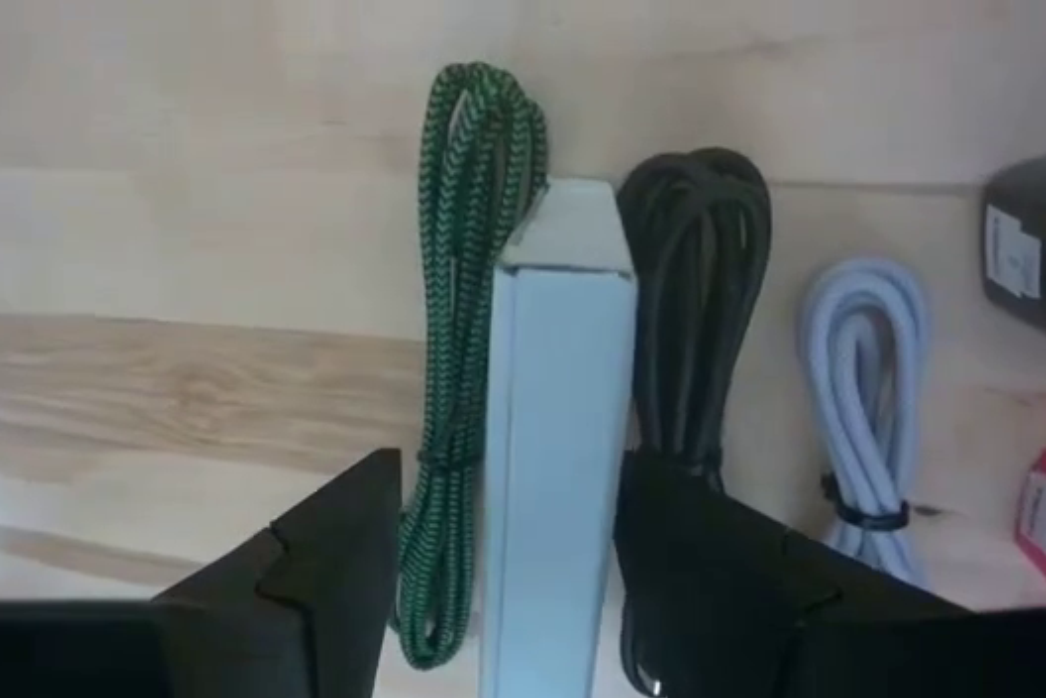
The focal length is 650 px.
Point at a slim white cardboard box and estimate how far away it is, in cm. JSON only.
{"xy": [565, 286], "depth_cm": 7.4}
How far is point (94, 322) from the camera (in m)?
0.20
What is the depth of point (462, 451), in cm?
16.7
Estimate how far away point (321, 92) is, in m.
0.16
